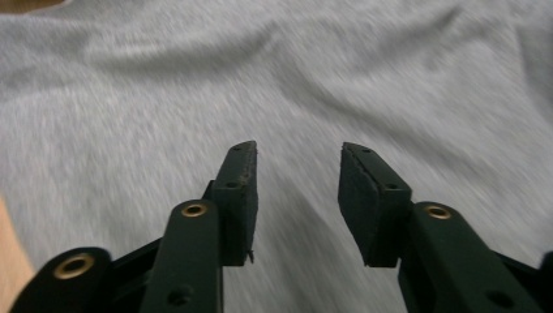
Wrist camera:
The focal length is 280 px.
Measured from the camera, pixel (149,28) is 8.5 inches away.
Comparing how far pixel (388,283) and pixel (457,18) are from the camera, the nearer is pixel (388,283).
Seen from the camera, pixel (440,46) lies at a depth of 8.1 inches.
